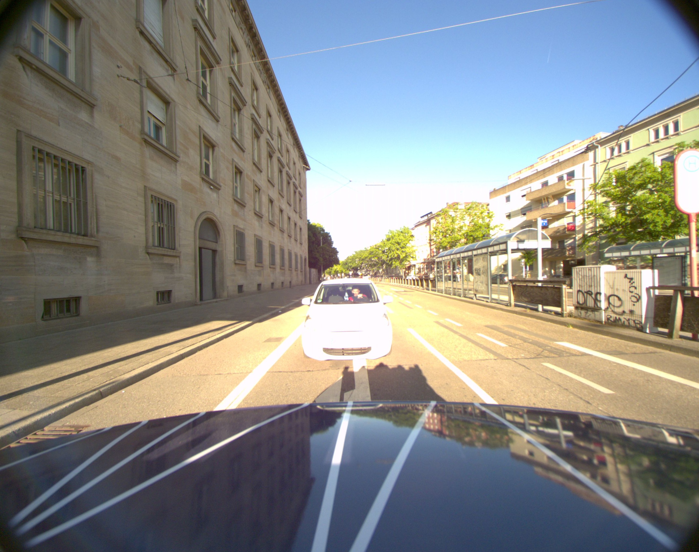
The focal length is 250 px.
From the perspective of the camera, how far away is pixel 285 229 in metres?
27.3

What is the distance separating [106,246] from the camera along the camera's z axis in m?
7.50

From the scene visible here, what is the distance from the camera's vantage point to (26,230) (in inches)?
220

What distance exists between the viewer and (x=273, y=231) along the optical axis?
23.3m

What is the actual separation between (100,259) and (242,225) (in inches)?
391

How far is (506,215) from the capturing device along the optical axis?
4003 cm

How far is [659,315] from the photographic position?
16.5 ft

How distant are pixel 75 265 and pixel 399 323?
944 centimetres

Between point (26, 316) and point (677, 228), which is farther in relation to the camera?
point (677, 228)

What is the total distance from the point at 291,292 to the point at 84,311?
15.9 m

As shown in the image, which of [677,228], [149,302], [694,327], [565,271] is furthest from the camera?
[565,271]

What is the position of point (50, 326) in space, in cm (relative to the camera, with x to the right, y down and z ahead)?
(-752, 118, 613)

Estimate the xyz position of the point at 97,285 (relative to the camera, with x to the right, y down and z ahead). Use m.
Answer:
(-7.42, 0.20, 7.19)

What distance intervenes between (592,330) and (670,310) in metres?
1.51

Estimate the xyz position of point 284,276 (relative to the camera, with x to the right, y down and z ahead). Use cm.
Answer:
(-725, -26, 2686)

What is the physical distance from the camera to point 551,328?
22.4ft

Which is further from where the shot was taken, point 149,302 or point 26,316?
point 149,302

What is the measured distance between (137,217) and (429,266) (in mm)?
61383

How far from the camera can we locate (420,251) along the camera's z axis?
6753 cm

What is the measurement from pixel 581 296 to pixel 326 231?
57.0m

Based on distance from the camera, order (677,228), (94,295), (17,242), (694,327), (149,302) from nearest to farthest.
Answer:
(694,327), (17,242), (94,295), (149,302), (677,228)

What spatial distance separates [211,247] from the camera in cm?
1346

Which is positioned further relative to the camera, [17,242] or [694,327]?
[17,242]
